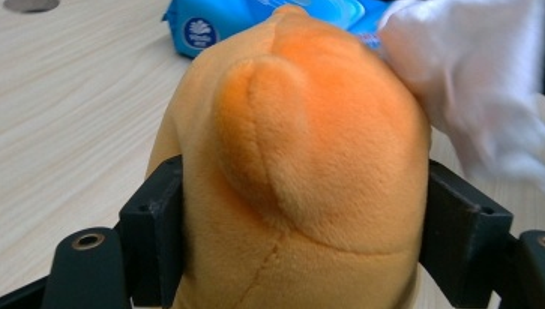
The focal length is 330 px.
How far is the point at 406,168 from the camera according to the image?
0.224 ft

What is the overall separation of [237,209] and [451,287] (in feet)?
0.172

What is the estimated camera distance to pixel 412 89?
76 millimetres

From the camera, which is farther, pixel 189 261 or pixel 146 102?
pixel 146 102

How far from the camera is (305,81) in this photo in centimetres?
6.5

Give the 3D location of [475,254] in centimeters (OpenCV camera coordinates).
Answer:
(4.3, 2.1, 6.9)

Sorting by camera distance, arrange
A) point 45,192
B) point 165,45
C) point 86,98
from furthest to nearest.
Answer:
point 165,45
point 86,98
point 45,192

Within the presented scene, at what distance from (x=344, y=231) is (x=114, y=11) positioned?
37.3 cm

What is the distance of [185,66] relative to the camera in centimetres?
29.2

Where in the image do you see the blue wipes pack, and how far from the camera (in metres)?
(251,6), 0.255 metres

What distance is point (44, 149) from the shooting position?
0.684 feet

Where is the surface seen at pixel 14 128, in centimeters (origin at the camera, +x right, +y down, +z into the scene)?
(-17.6, -1.8, 21.7)

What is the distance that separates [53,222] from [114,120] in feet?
0.282

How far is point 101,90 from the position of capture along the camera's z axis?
255 millimetres

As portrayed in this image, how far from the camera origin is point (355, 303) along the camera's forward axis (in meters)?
0.068

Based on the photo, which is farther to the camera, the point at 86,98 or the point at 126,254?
the point at 86,98

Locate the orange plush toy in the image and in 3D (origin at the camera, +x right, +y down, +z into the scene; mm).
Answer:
(296, 170), at (5, 3, 62)

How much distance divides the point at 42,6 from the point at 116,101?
0.179 meters

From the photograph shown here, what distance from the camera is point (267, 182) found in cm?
6.2
